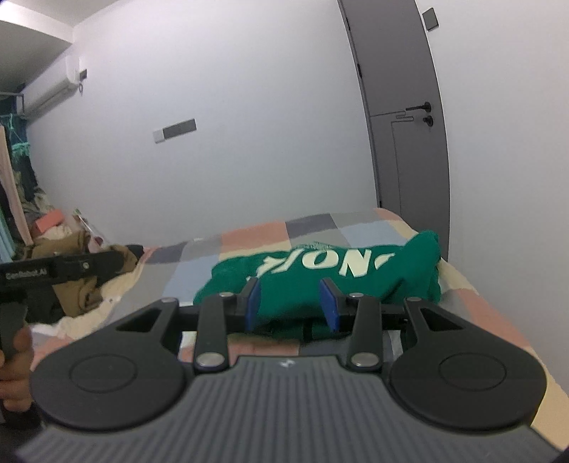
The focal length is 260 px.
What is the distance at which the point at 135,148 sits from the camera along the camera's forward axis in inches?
67.60

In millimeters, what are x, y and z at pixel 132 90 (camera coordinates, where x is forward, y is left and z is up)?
(1568, 1198, 996)

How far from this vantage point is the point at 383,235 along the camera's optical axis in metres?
0.76

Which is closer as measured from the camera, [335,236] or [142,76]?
[335,236]

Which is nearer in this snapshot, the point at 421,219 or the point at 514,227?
the point at 514,227

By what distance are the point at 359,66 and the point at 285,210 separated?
1.24 metres

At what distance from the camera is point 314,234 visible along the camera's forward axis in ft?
2.79

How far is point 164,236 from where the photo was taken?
1955mm

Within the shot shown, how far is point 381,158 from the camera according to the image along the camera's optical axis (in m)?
1.76

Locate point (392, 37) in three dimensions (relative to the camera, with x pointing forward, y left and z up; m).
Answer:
(1.094, -0.563, 0.993)

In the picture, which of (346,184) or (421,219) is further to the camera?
(346,184)

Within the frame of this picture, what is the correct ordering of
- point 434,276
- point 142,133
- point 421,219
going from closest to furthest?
point 434,276 → point 421,219 → point 142,133

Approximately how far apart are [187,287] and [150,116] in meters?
1.55

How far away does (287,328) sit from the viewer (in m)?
0.41

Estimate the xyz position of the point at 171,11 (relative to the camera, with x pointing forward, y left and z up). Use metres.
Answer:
(1.386, 0.900, 1.608)

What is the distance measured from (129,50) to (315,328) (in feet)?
7.35

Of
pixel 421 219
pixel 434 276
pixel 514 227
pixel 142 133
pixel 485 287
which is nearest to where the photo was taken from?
pixel 434 276

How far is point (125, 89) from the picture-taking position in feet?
5.11

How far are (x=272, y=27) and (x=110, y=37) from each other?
1.35m

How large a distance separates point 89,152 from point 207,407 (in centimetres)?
237.2

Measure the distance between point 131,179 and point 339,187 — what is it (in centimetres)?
164.0

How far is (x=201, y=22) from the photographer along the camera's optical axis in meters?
1.47

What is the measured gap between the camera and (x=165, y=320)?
74 mm
